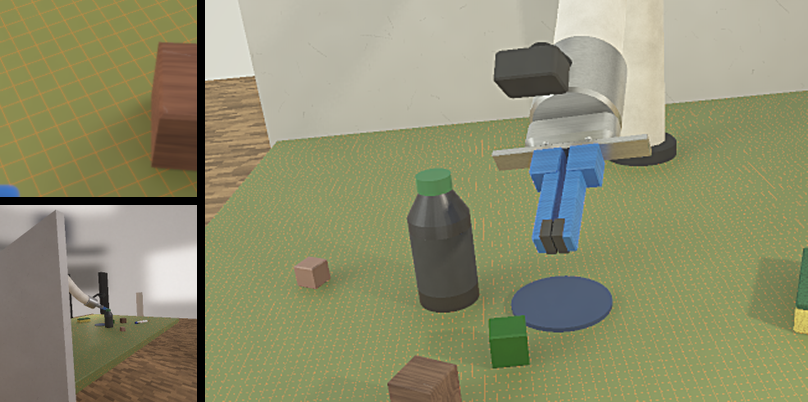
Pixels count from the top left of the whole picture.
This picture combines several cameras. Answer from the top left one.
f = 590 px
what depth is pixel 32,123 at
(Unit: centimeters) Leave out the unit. 23.5
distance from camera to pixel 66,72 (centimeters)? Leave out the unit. 25.1
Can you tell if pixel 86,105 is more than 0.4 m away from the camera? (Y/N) N
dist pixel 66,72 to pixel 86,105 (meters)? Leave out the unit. 0.020
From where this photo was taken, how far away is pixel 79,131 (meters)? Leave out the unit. 0.233
